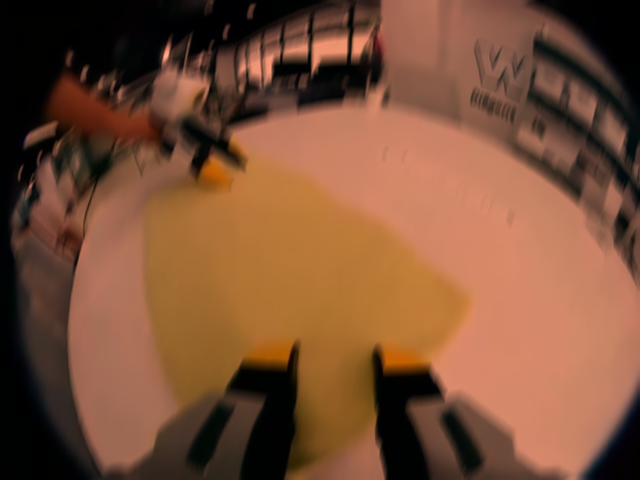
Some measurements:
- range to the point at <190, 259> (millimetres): 168
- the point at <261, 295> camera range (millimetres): 143
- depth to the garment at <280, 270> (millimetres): 159
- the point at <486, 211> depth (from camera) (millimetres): 226
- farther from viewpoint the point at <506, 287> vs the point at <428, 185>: point at <428, 185>
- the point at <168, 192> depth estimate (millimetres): 265
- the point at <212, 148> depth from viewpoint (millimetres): 268
